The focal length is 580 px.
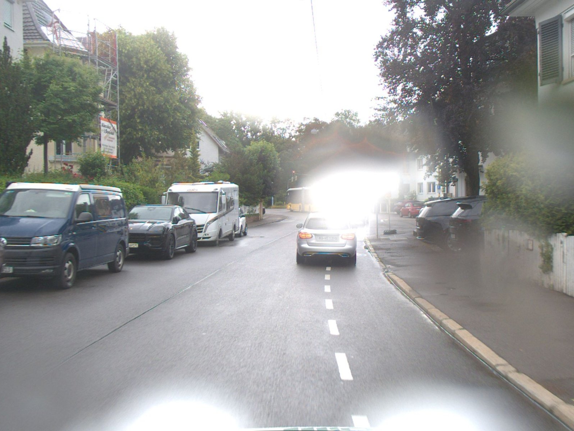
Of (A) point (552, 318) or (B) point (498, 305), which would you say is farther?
(B) point (498, 305)

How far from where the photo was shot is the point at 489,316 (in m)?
8.14

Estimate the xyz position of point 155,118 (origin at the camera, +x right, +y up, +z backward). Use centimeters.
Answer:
(-939, 659, -4160)

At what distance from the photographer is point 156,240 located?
17514 mm

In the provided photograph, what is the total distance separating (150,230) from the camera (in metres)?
17.3

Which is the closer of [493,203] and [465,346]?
[465,346]

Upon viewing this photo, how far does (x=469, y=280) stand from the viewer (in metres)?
12.2

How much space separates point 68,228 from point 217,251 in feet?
33.1

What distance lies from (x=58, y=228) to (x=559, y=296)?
908 centimetres

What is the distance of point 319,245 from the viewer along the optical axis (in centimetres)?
1593

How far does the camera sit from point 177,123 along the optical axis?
42.2 meters

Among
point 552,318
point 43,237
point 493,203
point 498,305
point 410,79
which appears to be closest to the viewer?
point 552,318

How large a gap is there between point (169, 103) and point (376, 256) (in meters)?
27.0

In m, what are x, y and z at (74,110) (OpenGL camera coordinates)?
(-7.82, 3.69, -21.43)

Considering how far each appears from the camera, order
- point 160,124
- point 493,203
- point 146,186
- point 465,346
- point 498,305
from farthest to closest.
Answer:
point 160,124 > point 146,186 > point 493,203 > point 498,305 > point 465,346

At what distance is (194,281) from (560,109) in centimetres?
950

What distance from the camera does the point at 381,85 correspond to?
22.2 meters

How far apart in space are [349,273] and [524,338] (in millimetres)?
8505

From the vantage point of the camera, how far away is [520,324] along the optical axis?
7.48m

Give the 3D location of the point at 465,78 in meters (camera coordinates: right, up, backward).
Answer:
(6.45, 4.72, -20.80)

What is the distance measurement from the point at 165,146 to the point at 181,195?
63.8 feet

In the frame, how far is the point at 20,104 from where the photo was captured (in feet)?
59.8

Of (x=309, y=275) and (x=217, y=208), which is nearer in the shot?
(x=309, y=275)
